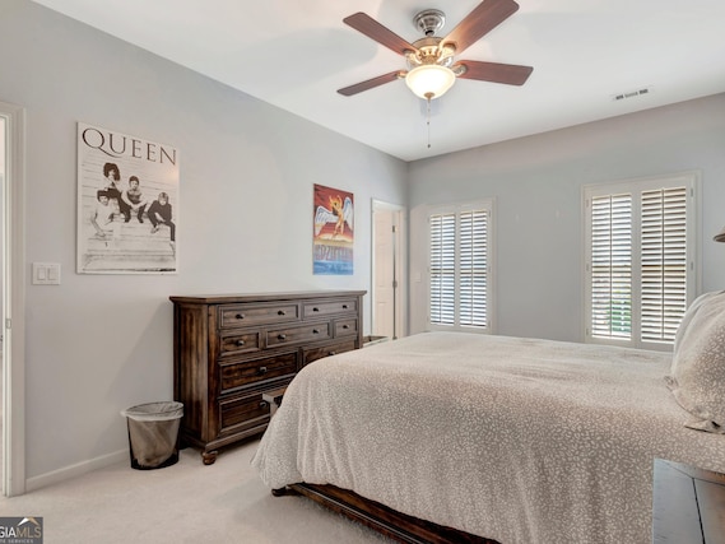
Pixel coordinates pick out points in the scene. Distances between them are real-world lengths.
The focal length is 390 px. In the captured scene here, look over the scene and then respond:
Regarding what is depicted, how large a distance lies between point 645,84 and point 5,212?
4.52 meters

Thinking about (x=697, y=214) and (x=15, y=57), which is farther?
(x=697, y=214)

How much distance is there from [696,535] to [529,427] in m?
0.72

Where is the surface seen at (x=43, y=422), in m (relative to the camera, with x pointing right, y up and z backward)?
(-1.84, -0.87, -2.31)

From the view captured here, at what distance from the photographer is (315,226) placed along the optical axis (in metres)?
4.06

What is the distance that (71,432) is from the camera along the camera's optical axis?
242cm

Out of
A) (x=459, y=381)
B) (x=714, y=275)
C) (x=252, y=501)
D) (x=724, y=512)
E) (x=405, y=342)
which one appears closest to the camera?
(x=724, y=512)

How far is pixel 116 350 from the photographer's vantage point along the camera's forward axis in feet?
8.57

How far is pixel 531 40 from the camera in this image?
8.26 ft

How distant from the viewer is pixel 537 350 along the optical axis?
2.28 m

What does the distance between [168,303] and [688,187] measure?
444cm

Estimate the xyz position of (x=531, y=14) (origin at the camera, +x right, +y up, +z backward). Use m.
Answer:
(0.99, 1.50, -2.27)

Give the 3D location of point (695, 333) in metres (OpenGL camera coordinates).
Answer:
(1.31, -0.24, -1.52)

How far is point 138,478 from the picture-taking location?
241 cm

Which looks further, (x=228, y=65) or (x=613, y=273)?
(x=613, y=273)

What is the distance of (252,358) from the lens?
2.82 meters

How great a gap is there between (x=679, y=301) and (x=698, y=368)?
2.82 meters

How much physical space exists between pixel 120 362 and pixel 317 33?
2485 mm

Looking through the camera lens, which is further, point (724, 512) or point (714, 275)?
point (714, 275)

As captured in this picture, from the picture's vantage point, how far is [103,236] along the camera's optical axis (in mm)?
2549

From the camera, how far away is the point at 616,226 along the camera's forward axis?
3.81m

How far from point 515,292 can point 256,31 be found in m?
3.54

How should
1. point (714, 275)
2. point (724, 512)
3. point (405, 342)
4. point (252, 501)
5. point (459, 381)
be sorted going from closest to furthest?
point (724, 512), point (459, 381), point (252, 501), point (405, 342), point (714, 275)
